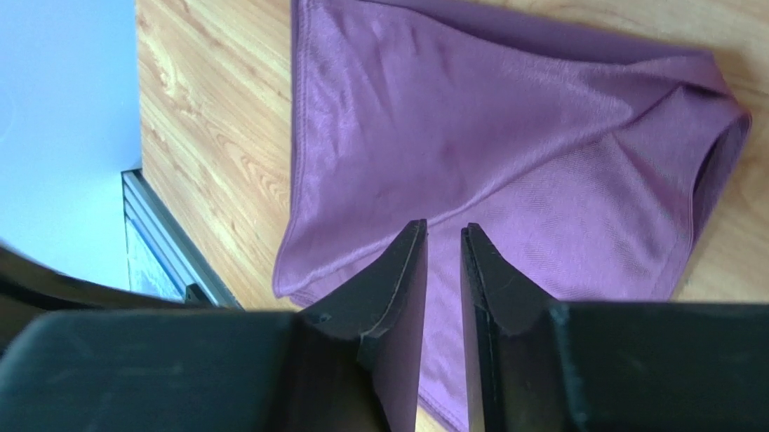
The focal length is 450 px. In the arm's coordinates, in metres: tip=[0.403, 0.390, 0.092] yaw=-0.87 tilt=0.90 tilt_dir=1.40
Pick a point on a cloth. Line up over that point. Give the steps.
Cloth: at (516, 122)
Going straight down, the gripper lands at: (542, 186)
Offset right in the image: about -0.014 m
Offset up in the image: about 0.028 m
Image right, in the arm's axes = (cos(yaw), sin(yaw)) = (cos(-0.87), sin(-0.87)) = (0.645, -0.764)
Image up, in the arm's axes = (-sin(yaw), cos(yaw)) = (0.764, 0.645)
Move = offset right * image right + offset up * image up = -0.014 * (0.645, -0.764) + 0.028 * (0.764, 0.645) = (0.012, 0.029) m
Goal = tip + move = (0.403, 0.390) + (0.012, 0.029) = (0.415, 0.419) m
Length of the move = sqrt(0.012^2 + 0.029^2) = 0.031 m
Lined up before moving (within 0.02 m)? 0.031 >= 0.02, so no
